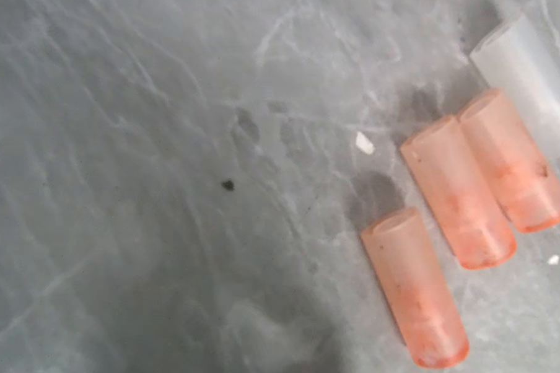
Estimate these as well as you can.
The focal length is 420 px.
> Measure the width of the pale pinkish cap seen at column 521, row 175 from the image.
15 millimetres
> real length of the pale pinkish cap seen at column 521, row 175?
37 millimetres
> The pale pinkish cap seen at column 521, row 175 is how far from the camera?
107 millimetres
